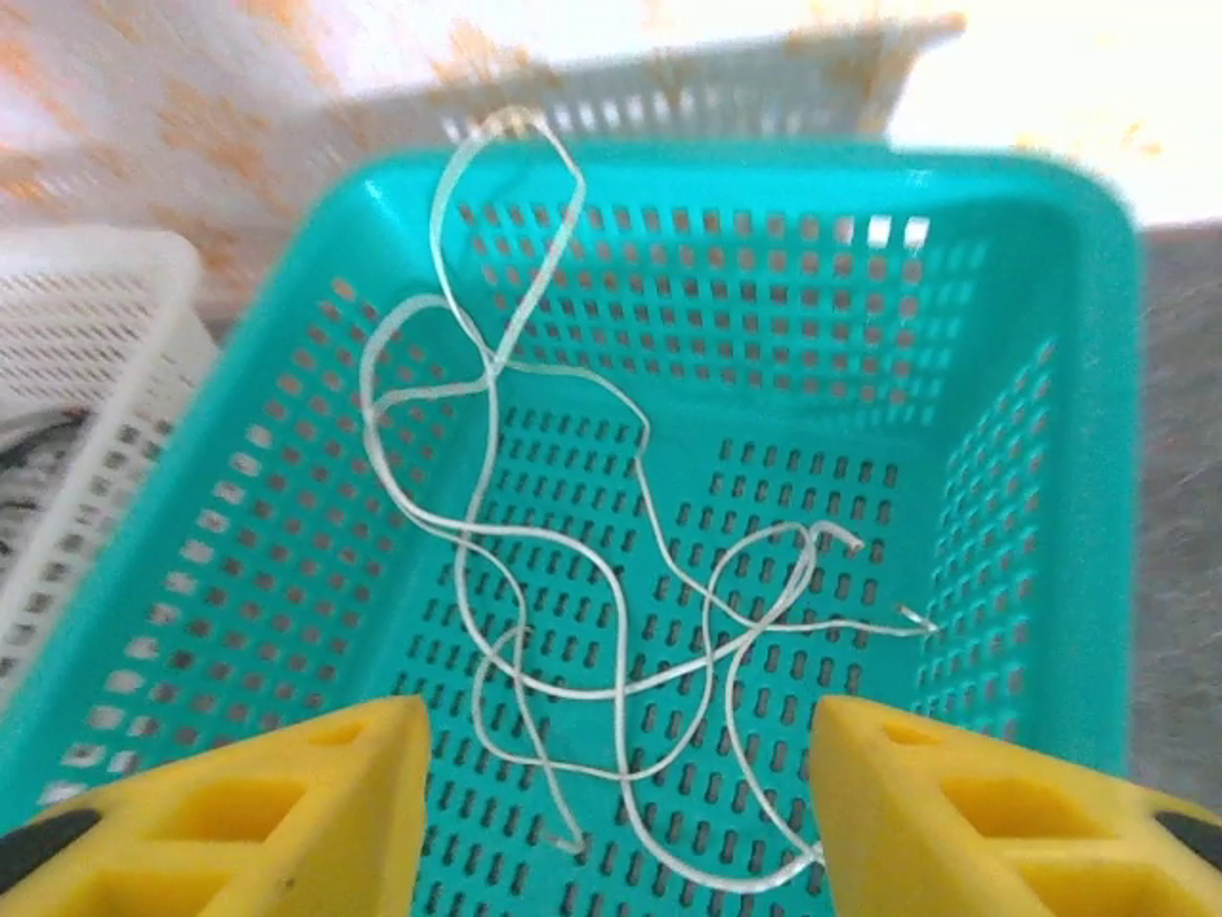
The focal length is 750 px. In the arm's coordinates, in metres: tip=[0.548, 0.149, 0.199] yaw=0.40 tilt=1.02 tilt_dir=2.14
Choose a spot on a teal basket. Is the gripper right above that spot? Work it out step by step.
Teal basket: at (881, 342)
Where the gripper would land: (770, 833)
Error right in the image ≈ 0.059 m
Error up in the image ≈ 0.144 m
Image right, in the arm's axes = (cos(yaw), sin(yaw)) = (cos(0.40), sin(0.40)) = (0.921, 0.389)
Image up, in the arm's axes = (-sin(yaw), cos(yaw)) = (-0.389, 0.921)
Move = error right × image right + error up × image up = 0.059 × (0.921, 0.389) + 0.144 × (-0.389, 0.921) = (-0.002, 0.156) m
Goal = tip + move = (0.548, 0.149) + (-0.002, 0.156) = (0.546, 0.305) m
Length of the move = √((-0.002)² + 0.156²) = 0.156 m
Lined up (within 0.02 m)? 0.156 ≥ 0.02, so no
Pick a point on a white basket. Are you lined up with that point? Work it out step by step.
White basket: at (104, 335)
Where the gripper would land: (770, 833)
Error right in the image ≈ -0.282 m
Error up in the image ≈ 0.212 m
Image right, in the arm's axes = (cos(yaw), sin(yaw)) = (cos(0.40), sin(0.40)) = (0.921, 0.389)
Image up, in the arm's axes = (-sin(yaw), cos(yaw)) = (-0.389, 0.921)
Move = error right × image right + error up × image up = -0.282 × (0.921, 0.389) + 0.212 × (-0.389, 0.921) = (-0.342, 0.086) m
Goal = tip + move = (0.548, 0.149) + (-0.342, 0.086) = (0.206, 0.235) m
Length of the move = √((-0.342)² + 0.086²) = 0.353 m
Lined up (within 0.02 m)? 0.353 ≥ 0.02, so no
